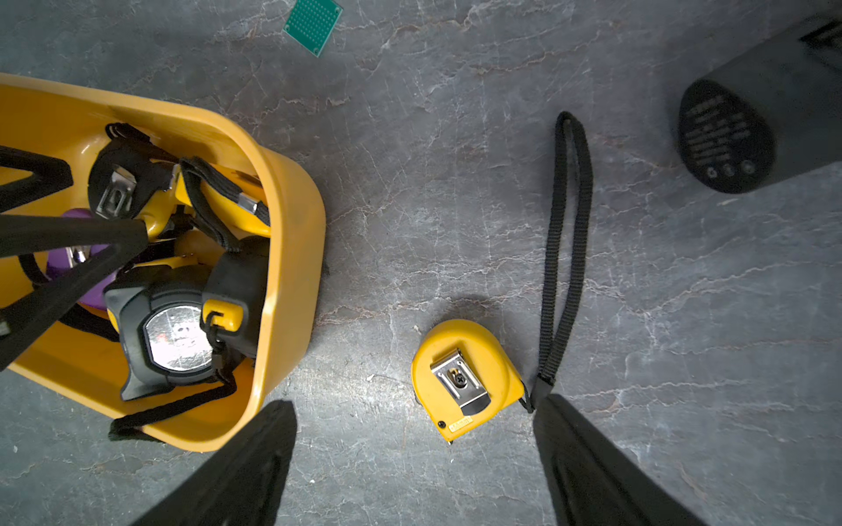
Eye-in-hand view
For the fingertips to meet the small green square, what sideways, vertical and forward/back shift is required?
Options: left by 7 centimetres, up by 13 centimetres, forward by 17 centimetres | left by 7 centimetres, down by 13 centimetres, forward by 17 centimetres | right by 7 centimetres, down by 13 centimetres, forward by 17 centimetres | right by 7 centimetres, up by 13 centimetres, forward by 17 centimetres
left by 7 centimetres, up by 13 centimetres, forward by 17 centimetres
